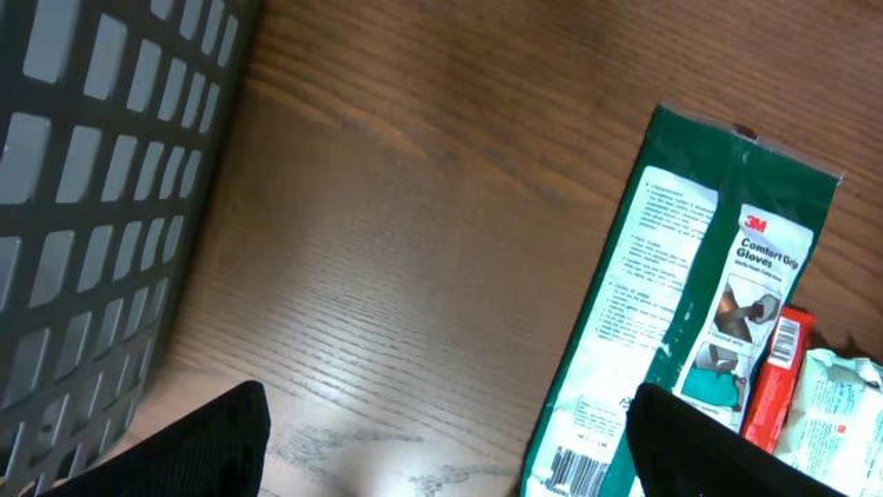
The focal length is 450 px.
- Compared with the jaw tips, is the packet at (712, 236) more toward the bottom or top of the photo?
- top
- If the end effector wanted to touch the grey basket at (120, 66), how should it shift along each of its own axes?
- 11.0 cm to the left / 6.1 cm up / 9.3 cm forward
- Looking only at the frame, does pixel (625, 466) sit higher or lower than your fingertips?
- lower
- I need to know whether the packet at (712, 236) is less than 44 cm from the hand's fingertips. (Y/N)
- Y
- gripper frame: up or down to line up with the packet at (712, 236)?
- down
